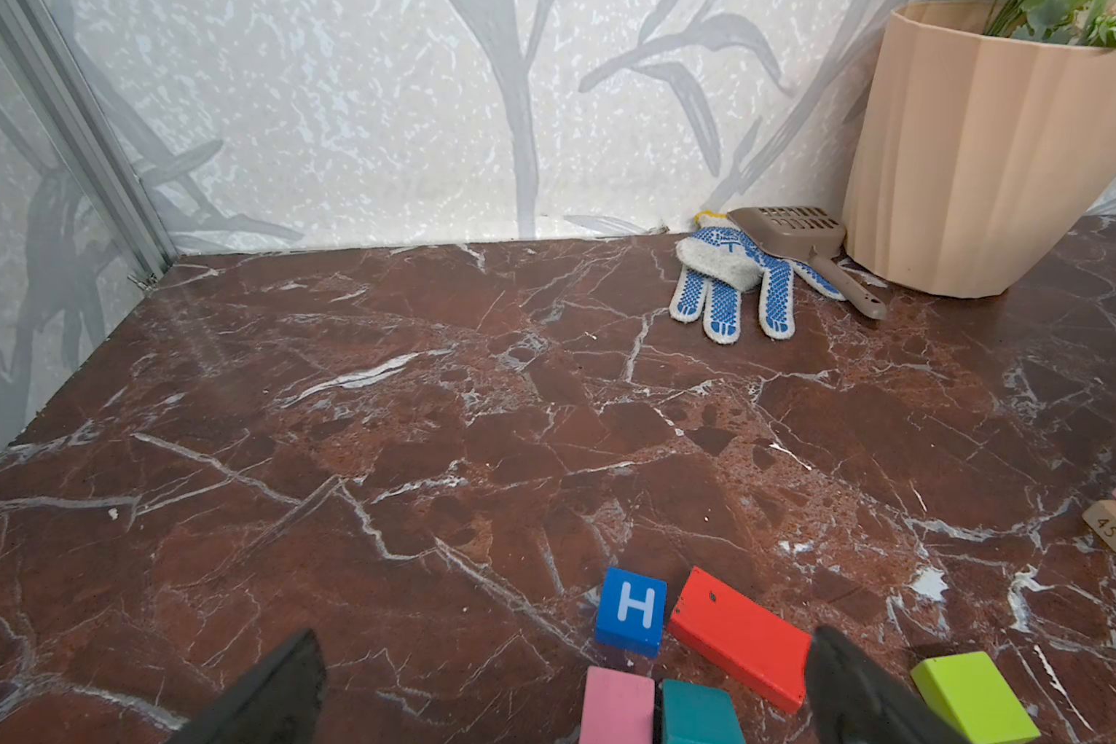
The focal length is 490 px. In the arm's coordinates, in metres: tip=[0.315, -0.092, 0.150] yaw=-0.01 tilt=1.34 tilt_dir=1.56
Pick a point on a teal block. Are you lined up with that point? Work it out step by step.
Teal block: at (702, 737)
Where the gripper would land if lowered vertically: below the image
Error right in the image ≈ 0.056 m
Error up in the image ≈ 0.020 m
Image right, in the arm's axes = (cos(yaw), sin(yaw)) = (cos(-0.01), sin(-0.01)) = (1.000, -0.010)
Image up, in the arm's axes = (-sin(yaw), cos(yaw)) = (0.010, 1.000)
Move = error right * image right + error up * image up = 0.056 * (1.000, -0.010) + 0.020 * (0.010, 1.000) = (0.056, 0.019) m
Target = tip + move = (0.315, -0.092) + (0.056, 0.019) = (0.371, -0.073) m
Distance to move = sqrt(0.056^2 + 0.019^2) = 0.059 m
Lined up (within 0.02 m)? 0.059 >= 0.02, so no
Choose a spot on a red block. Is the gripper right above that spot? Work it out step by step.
Red block: at (741, 637)
Where the gripper would land if lowered vertically: below the image
Error right in the image ≈ 0.085 m
Error up in the image ≈ 0.059 m
Image right, in the arm's axes = (cos(yaw), sin(yaw)) = (cos(-0.01), sin(-0.01)) = (1.000, -0.010)
Image up, in the arm's axes = (-sin(yaw), cos(yaw)) = (0.010, 1.000)
Move = error right * image right + error up * image up = 0.085 * (1.000, -0.010) + 0.059 * (0.010, 1.000) = (0.086, 0.058) m
Target = tip + move = (0.315, -0.092) + (0.086, 0.058) = (0.401, -0.034) m
Distance to move = sqrt(0.086^2 + 0.058^2) = 0.104 m
Lined up (within 0.02 m)? 0.104 >= 0.02, so no
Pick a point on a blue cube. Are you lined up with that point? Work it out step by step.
Blue cube: at (634, 594)
Where the gripper would land if lowered vertically: below the image
Error right in the image ≈ 0.038 m
Error up in the image ≈ 0.077 m
Image right, in the arm's axes = (cos(yaw), sin(yaw)) = (cos(-0.01), sin(-0.01)) = (1.000, -0.010)
Image up, in the arm's axes = (-sin(yaw), cos(yaw)) = (0.010, 1.000)
Move = error right * image right + error up * image up = 0.038 * (1.000, -0.010) + 0.077 * (0.010, 1.000) = (0.039, 0.077) m
Target = tip + move = (0.315, -0.092) + (0.039, 0.077) = (0.354, -0.015) m
Distance to move = sqrt(0.039^2 + 0.077^2) = 0.086 m
Lined up (within 0.02 m)? 0.086 >= 0.02, so no
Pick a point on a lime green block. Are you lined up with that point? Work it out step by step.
Lime green block: at (959, 682)
Where the gripper would land if lowered vertically: below the image
Error right in the image ≈ 0.174 m
Error up in the image ≈ 0.040 m
Image right, in the arm's axes = (cos(yaw), sin(yaw)) = (cos(-0.01), sin(-0.01)) = (1.000, -0.010)
Image up, in the arm's axes = (-sin(yaw), cos(yaw)) = (0.010, 1.000)
Move = error right * image right + error up * image up = 0.174 * (1.000, -0.010) + 0.040 * (0.010, 1.000) = (0.174, 0.038) m
Target = tip + move = (0.315, -0.092) + (0.174, 0.038) = (0.489, -0.054) m
Distance to move = sqrt(0.174^2 + 0.038^2) = 0.178 m
Lined up (within 0.02 m)? 0.178 >= 0.02, so no
